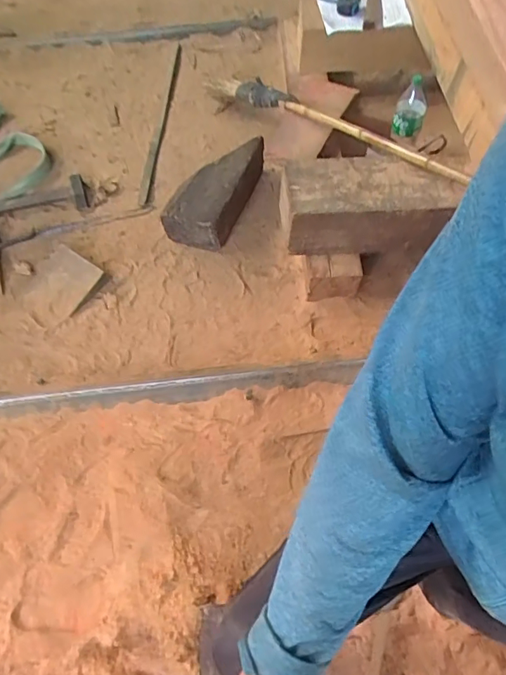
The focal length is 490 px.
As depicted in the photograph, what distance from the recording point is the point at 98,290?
4.864 ft

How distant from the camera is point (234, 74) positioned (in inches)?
78.63

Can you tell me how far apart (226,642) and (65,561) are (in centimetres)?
77.8

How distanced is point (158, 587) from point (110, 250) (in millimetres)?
972

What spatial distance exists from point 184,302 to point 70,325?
0.337 metres

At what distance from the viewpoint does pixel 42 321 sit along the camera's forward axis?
1438 mm

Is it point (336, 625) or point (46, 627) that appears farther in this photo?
point (46, 627)

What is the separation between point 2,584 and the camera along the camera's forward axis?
46.20 inches

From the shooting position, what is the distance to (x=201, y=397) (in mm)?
1322

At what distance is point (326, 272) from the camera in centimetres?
136.0

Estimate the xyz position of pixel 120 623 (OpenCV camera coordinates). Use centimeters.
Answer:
(-29.3, 63.5, 109.2)

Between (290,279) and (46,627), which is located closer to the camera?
(46,627)

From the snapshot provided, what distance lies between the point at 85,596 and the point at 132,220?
1087 mm

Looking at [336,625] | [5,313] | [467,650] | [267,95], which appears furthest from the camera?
[267,95]

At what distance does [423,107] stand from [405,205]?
491 millimetres

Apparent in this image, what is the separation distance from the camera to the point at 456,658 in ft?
3.671

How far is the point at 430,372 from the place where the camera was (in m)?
0.292

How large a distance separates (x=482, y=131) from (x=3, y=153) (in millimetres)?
1503

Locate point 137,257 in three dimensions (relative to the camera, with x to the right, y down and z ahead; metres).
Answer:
(-0.365, -0.251, 1.553)

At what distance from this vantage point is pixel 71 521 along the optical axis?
120.0 cm

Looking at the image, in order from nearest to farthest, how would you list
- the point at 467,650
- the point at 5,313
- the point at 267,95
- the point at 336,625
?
the point at 336,625 → the point at 467,650 → the point at 5,313 → the point at 267,95

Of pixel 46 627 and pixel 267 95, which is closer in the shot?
pixel 46 627

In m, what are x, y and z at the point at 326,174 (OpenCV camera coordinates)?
(0.195, -0.433, 1.309)
